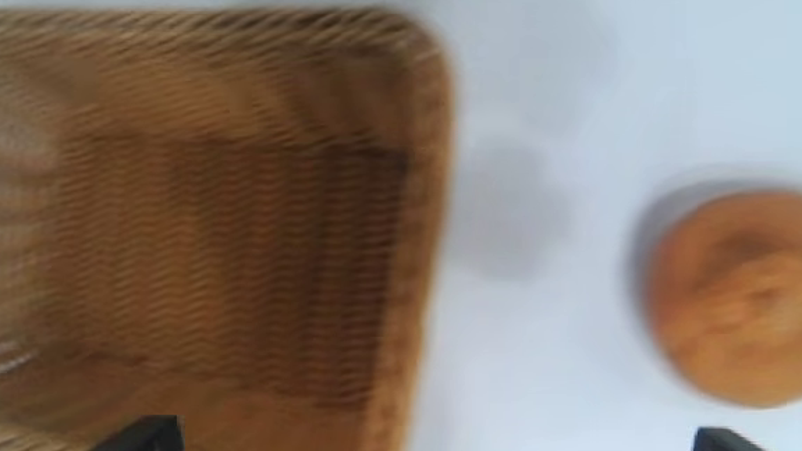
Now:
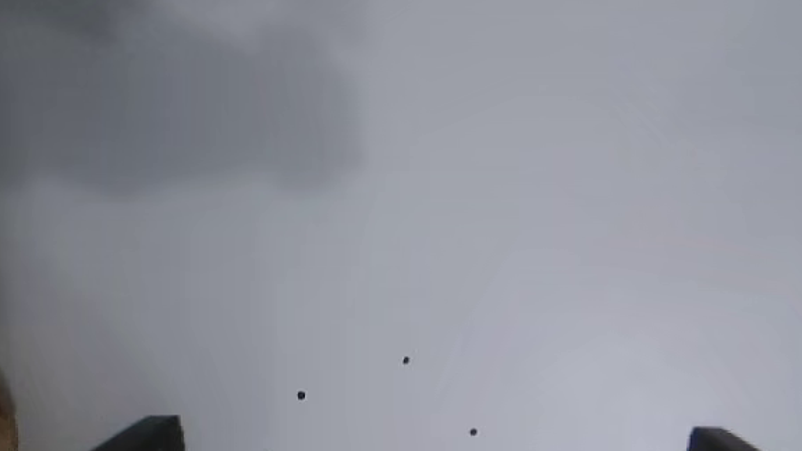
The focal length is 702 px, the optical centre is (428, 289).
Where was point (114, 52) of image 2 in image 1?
out of view
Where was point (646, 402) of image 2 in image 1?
out of view
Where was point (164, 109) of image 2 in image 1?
out of view
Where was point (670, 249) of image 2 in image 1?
out of view
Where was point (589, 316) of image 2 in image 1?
out of view
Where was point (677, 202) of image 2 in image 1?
out of view
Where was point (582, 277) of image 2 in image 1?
out of view
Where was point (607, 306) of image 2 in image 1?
out of view
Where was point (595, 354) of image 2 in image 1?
out of view
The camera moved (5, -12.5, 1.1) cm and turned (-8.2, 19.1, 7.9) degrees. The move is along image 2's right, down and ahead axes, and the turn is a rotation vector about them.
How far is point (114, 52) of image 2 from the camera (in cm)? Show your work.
Same point in image 1: out of view, so can't triangulate
Estimated depth ~ 28.6 cm
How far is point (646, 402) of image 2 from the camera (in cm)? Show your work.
Same point in image 1: out of view, so can't triangulate
Estimated depth ~ 30.6 cm
